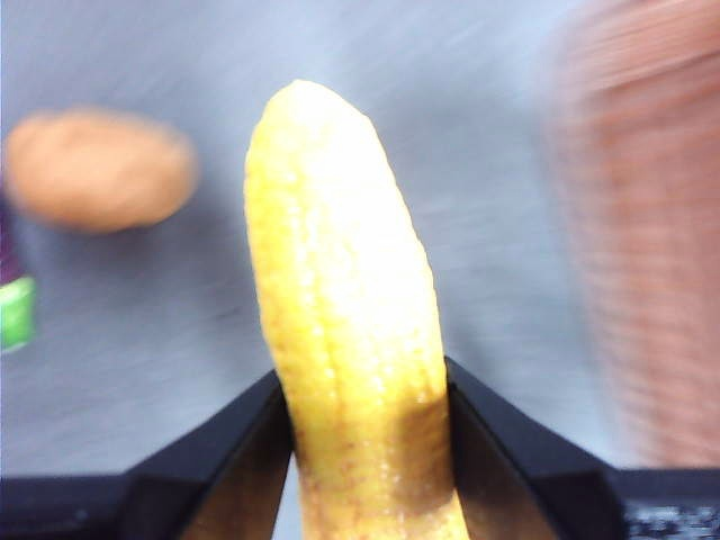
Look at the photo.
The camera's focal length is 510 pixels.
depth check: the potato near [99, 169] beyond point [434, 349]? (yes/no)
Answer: Yes.
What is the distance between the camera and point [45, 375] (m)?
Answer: 0.267 metres.
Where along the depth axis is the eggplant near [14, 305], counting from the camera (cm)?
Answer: 25.2 centimetres.
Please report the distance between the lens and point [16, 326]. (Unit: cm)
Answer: 25.4 centimetres.
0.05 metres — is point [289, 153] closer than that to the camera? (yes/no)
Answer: No.
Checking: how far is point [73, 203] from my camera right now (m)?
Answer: 0.268 metres.
